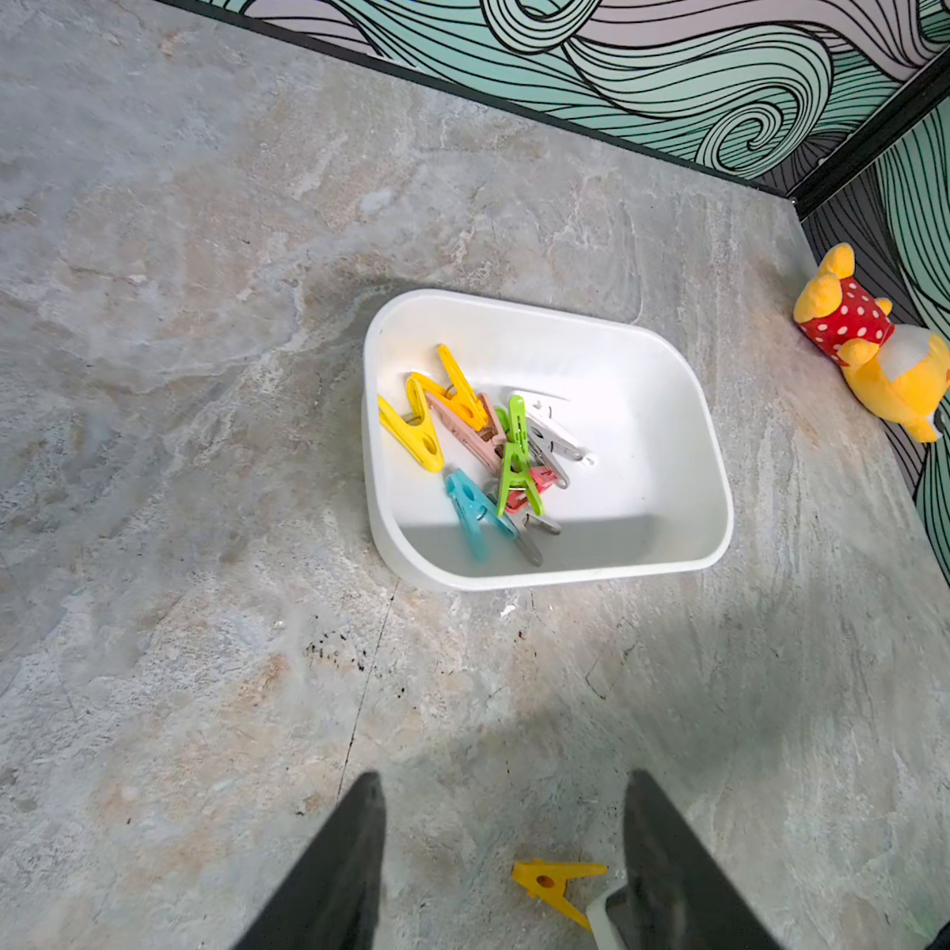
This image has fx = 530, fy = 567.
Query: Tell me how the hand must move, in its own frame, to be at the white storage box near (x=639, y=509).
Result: Right by 104 mm, down by 114 mm and forward by 298 mm.
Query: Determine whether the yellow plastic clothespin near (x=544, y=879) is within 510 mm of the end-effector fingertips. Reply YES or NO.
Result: YES.
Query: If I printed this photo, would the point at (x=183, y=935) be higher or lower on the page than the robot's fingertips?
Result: Lower.
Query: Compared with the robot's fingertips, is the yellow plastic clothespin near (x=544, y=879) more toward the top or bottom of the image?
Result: Bottom.
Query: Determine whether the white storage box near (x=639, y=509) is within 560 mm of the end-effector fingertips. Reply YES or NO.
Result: YES.
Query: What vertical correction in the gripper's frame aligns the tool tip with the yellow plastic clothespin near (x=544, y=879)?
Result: Down by 224 mm.
